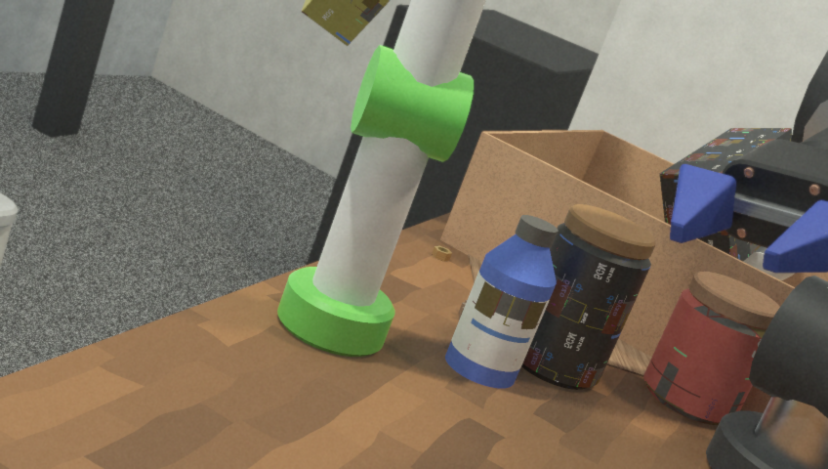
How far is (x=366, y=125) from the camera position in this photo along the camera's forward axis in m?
0.829

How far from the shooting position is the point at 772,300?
3.319ft

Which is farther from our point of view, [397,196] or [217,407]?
[397,196]

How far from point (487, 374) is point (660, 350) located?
182 mm

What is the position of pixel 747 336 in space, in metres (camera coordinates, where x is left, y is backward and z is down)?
(-0.270, -0.965, 0.083)

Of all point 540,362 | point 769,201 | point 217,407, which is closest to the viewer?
point 769,201

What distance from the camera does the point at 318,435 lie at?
0.753m

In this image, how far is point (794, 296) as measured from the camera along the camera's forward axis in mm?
881

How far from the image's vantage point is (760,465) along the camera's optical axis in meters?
0.872

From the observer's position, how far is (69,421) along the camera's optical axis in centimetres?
66.8

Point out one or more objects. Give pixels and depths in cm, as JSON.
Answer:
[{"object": "jar", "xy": [709, 348], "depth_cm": 97.2}]

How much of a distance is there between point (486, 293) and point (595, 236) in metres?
0.099

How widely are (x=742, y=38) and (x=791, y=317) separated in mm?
791

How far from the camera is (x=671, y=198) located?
114.0cm

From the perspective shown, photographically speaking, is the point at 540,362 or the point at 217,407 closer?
the point at 217,407

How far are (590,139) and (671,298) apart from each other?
0.358 metres

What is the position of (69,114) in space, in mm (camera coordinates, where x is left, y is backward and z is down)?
(1075, -3722, -373)

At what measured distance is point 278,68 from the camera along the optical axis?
14.588 feet
